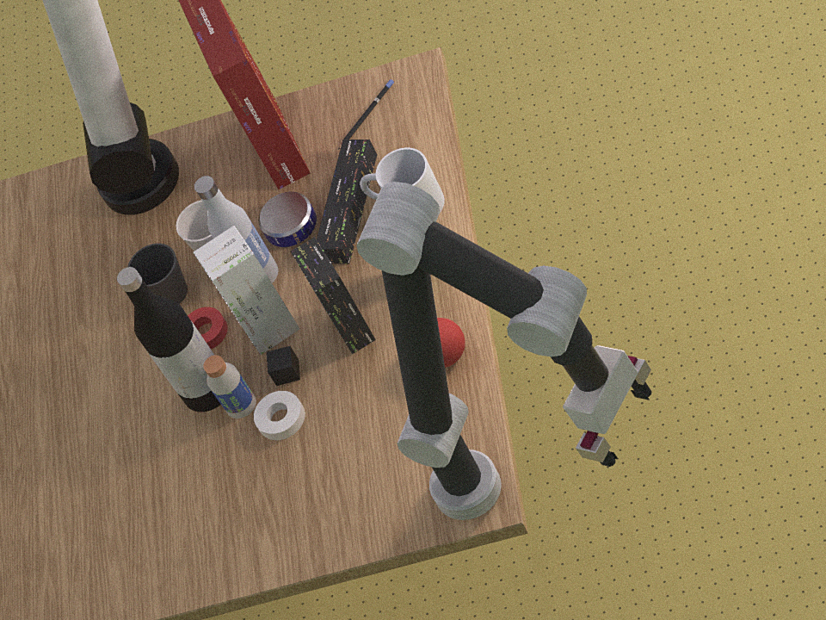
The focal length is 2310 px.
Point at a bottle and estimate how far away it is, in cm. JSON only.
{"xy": [229, 387], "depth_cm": 330.1}
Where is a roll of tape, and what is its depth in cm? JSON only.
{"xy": [281, 425], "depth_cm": 330.8}
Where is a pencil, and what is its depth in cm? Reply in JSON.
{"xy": [368, 110], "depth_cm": 360.9}
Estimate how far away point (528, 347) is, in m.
2.679
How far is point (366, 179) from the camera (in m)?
3.442
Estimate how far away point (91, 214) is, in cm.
367.2
